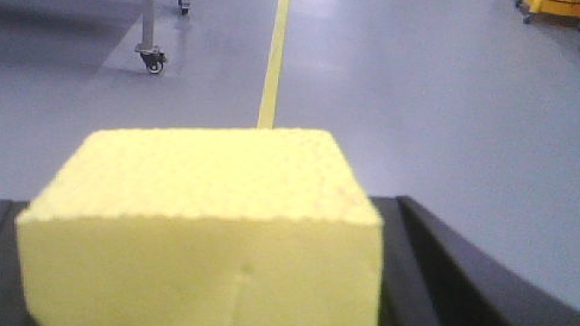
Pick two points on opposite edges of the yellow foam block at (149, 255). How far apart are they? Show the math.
Physical span: about 4.8 cm
Opposite edges: (19, 255), (382, 255)
Span in pixels = 382 - 19 = 363 px
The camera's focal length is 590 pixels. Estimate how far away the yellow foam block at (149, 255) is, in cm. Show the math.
Distance from the camera = focal length * physical span / span in pixels = 590 * 4.8 / 363 = 7.8 cm
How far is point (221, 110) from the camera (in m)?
2.037
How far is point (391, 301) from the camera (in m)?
0.087
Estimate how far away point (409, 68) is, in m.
2.448
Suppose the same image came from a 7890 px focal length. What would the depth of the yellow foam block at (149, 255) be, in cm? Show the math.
Distance from the camera = focal length * physical span / span in pixels = 7890 * 4.8 / 363 = 104.3 cm
